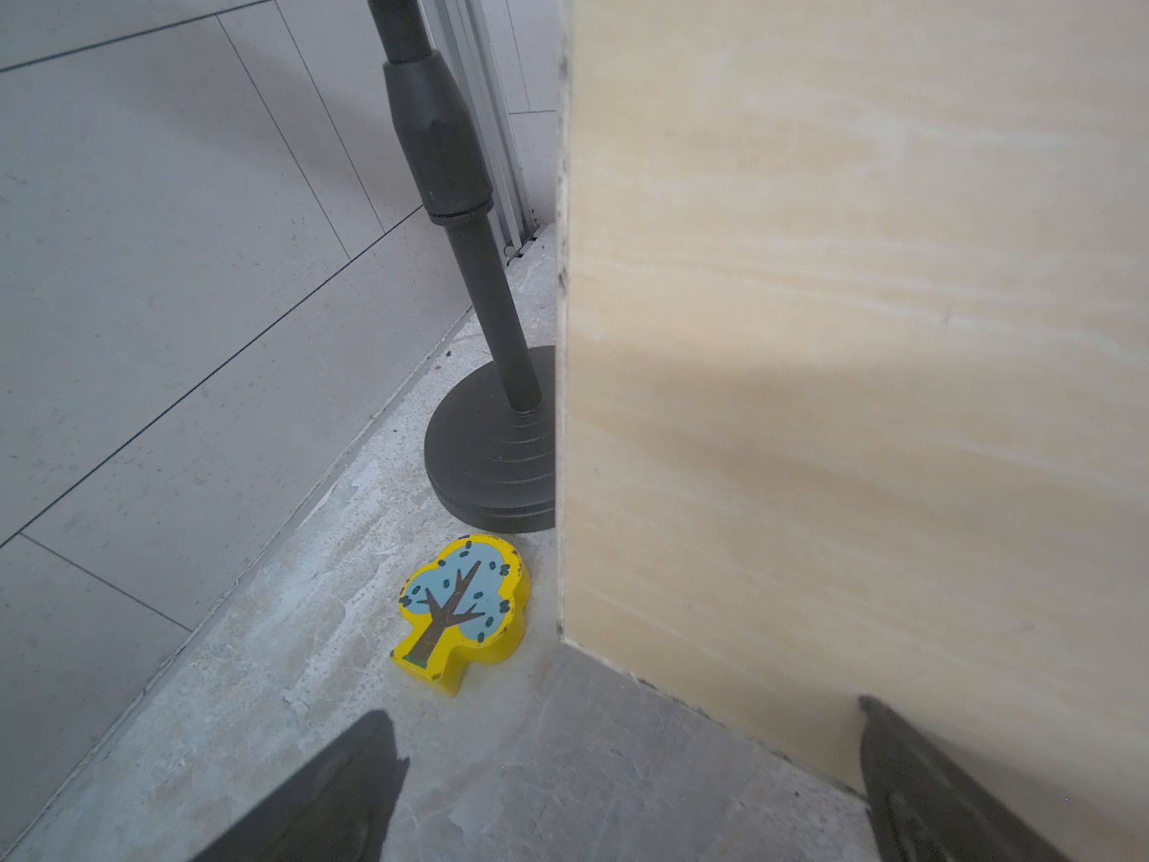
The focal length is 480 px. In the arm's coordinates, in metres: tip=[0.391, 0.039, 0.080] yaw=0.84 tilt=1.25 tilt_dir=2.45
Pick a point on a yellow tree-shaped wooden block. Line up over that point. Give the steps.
Yellow tree-shaped wooden block: at (458, 615)
Spot straight below the gripper: (658, 808)
Gap right in the image: about -0.079 m
Gap up in the image: about 0.063 m
Image right, in the arm's axes = (cos(yaw), sin(yaw)) = (cos(0.84), sin(0.84)) = (0.667, 0.745)
Image up, in the arm's axes = (-sin(yaw), cos(yaw)) = (-0.745, 0.667)
Move = gap right * image right + gap up * image up = -0.079 * (0.667, 0.745) + 0.063 * (-0.745, 0.667) = (-0.100, -0.017) m
Goal = tip + move = (0.391, 0.039) + (-0.100, -0.017) = (0.291, 0.022) m
Length of the move = sqrt((-0.100)^2 + (-0.017)^2) = 0.101 m
Lined up to begin with (within 0.02 m)? 0.101 >= 0.02, so no
